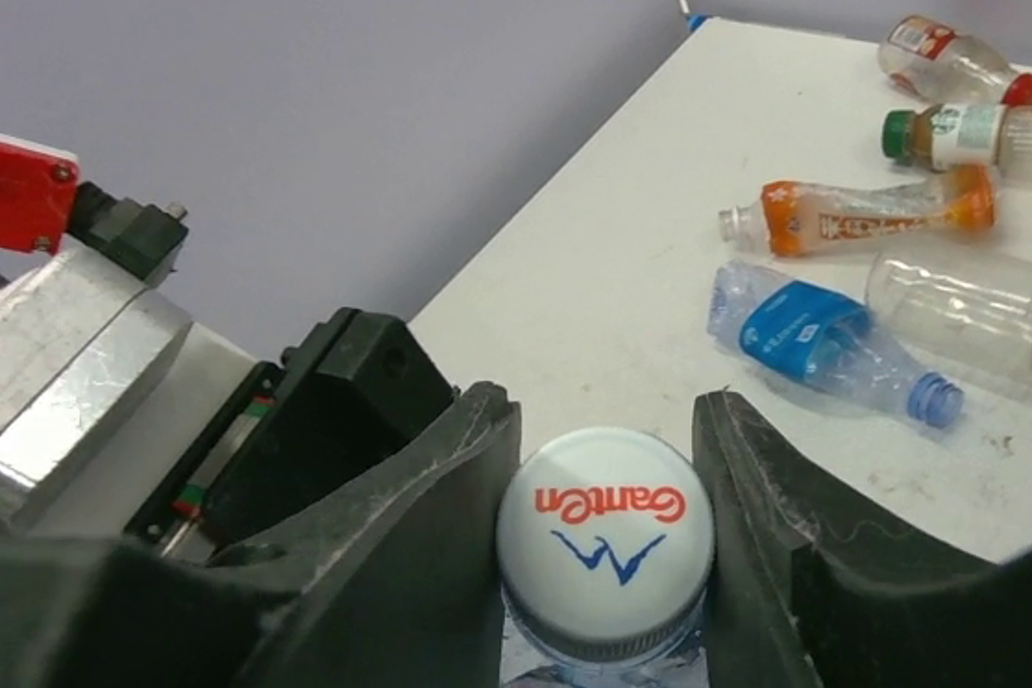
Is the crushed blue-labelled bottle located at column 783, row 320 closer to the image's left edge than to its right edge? no
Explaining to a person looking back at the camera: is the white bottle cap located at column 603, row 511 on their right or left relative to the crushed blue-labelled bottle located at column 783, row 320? right
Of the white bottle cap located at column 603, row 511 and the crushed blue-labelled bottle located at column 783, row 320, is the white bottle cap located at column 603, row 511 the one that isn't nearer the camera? no
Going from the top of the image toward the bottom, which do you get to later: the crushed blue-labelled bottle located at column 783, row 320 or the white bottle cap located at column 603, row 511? the white bottle cap
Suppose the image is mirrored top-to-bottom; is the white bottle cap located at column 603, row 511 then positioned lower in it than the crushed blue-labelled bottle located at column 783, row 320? no
